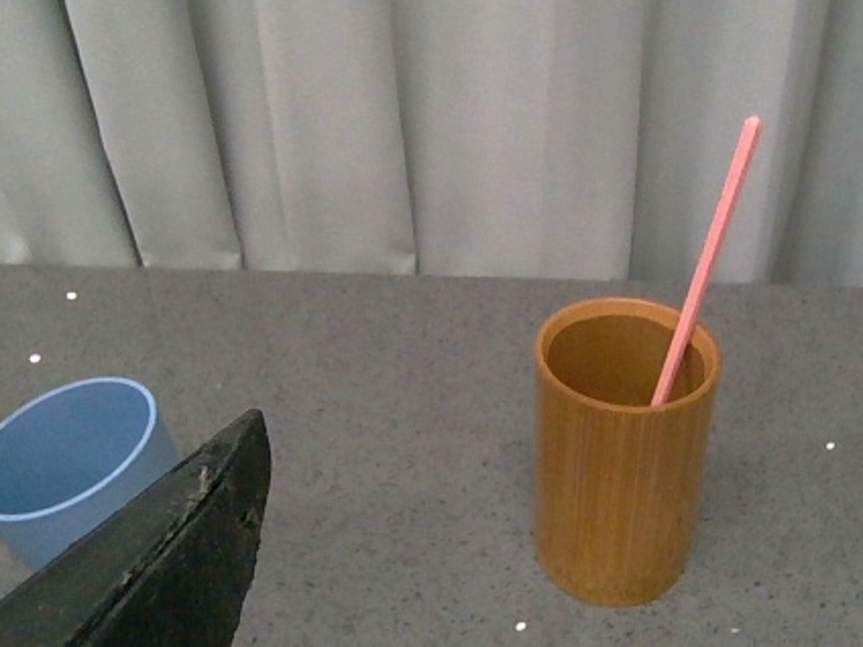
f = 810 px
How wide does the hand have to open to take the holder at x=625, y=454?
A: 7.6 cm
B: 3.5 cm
A
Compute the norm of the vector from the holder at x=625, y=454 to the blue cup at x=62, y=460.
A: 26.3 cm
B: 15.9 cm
A
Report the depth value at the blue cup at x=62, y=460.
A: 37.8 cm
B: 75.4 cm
A
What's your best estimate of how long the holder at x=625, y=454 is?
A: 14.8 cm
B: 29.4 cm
A
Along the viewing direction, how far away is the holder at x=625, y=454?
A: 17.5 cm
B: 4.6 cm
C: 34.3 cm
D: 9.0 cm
C
